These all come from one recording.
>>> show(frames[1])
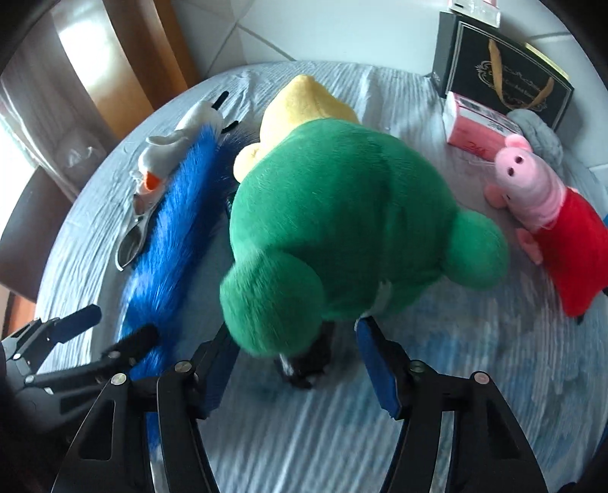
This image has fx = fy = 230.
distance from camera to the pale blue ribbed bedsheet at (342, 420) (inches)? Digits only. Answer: 4.6
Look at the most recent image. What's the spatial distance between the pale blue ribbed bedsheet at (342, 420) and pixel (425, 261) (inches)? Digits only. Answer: 4.1
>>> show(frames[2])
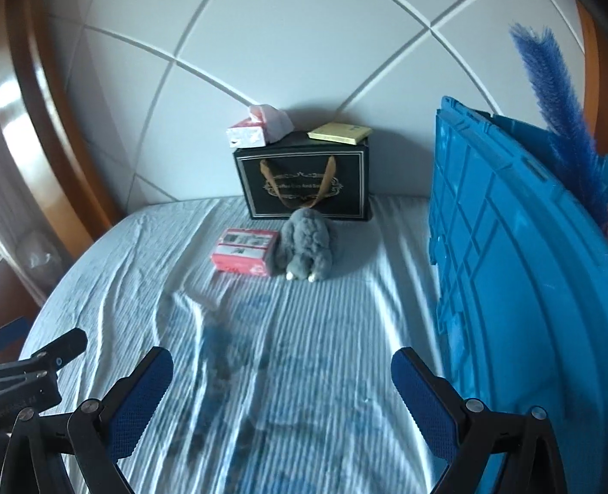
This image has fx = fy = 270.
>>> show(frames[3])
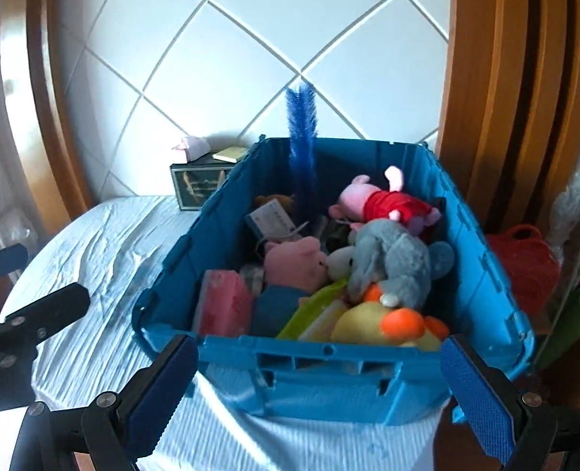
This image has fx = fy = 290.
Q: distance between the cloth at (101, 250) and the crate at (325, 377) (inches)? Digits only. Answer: 37.0
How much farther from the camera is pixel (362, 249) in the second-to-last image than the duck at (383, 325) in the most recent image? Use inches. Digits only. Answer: 8.1
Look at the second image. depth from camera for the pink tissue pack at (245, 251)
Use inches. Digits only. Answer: 18.7
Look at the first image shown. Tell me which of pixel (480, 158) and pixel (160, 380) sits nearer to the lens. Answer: pixel (160, 380)
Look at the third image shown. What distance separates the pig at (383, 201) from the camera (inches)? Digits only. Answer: 18.5
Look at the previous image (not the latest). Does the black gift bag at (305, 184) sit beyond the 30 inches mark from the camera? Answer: Nope
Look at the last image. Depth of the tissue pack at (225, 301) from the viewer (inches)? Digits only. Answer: 14.3
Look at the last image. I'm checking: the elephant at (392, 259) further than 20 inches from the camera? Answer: Nope
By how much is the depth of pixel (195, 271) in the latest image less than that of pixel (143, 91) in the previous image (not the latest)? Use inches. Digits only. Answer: 6.5
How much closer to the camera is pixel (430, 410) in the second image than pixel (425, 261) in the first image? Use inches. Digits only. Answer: 0.9
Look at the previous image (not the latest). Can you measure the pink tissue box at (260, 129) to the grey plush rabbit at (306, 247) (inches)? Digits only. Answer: 9.8
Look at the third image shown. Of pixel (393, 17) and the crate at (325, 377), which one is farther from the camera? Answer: pixel (393, 17)
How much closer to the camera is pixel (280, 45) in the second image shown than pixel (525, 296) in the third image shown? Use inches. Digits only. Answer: 8.6
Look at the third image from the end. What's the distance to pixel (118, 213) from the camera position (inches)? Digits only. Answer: 8.5
